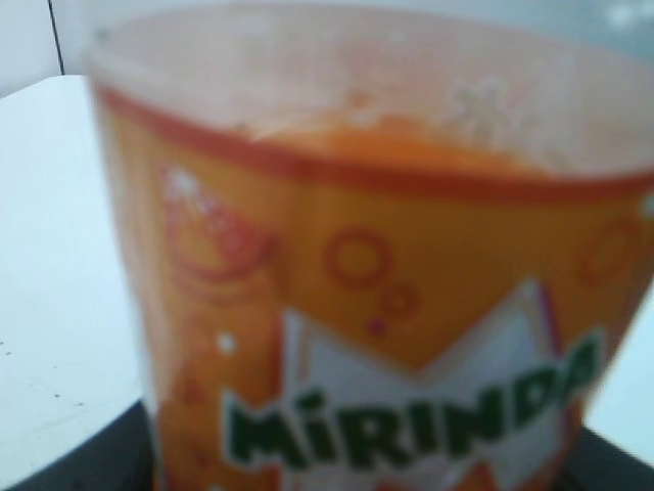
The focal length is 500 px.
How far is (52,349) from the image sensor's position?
211 mm

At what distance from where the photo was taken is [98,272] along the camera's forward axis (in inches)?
10.03

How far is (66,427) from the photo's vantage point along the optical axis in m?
0.181

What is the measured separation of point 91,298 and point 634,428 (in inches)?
9.34

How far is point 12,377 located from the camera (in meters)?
0.197

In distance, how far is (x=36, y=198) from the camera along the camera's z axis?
1.016ft

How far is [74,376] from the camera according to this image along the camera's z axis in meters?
0.200

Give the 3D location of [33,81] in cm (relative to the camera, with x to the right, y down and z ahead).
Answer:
(-27.0, -13.5, 46.6)

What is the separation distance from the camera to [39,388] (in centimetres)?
19.4

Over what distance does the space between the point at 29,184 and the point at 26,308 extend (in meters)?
0.125

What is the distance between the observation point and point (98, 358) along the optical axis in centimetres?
20.8

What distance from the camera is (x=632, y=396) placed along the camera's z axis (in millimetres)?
209

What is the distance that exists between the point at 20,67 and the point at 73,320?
1.117 ft

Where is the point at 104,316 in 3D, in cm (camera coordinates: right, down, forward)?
(-10.0, 4.0, 22.8)

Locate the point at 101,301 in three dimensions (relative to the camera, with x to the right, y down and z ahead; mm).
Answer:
(-105, 34, 237)

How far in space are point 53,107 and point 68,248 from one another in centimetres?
21.2
